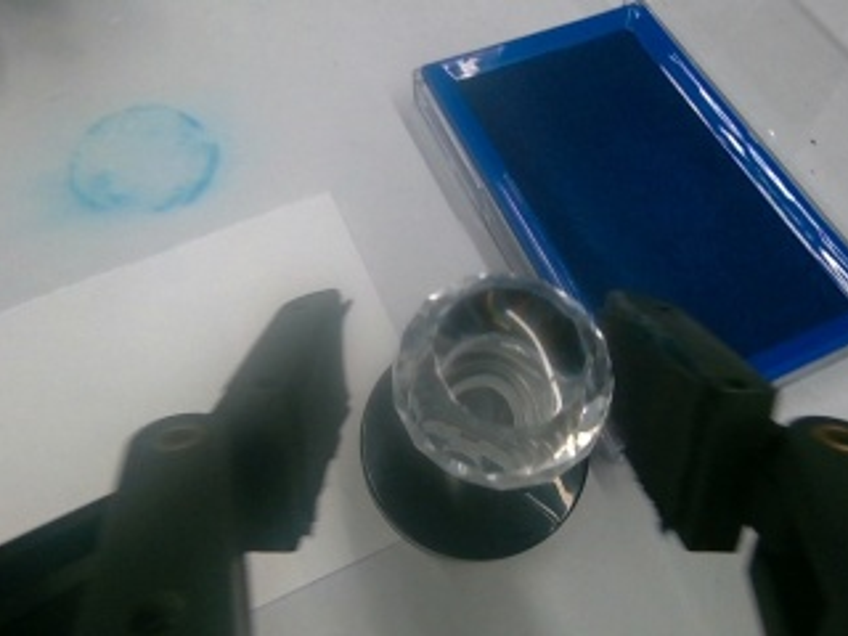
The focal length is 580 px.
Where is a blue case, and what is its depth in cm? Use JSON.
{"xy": [637, 194], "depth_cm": 16.9}
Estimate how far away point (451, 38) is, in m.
0.213
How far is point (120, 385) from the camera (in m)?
0.158
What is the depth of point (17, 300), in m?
0.168
